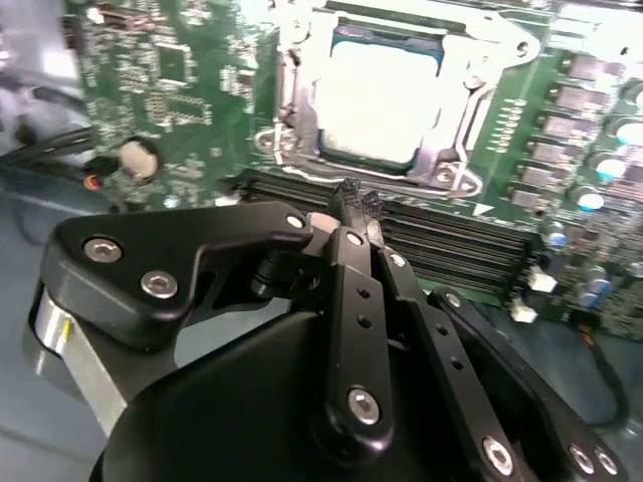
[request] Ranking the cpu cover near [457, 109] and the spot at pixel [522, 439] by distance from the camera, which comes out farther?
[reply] The cpu cover near [457, 109].
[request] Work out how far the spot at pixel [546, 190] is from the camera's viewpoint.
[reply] About 0.165 m.
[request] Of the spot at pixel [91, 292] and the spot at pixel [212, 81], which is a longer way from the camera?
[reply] The spot at pixel [212, 81].
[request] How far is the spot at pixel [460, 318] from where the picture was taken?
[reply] About 0.111 m.
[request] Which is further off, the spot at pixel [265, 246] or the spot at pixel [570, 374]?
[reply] The spot at pixel [570, 374].
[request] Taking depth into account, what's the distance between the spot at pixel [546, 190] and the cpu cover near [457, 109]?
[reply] About 0.052 m.
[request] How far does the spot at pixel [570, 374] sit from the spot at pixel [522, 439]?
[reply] About 0.115 m.
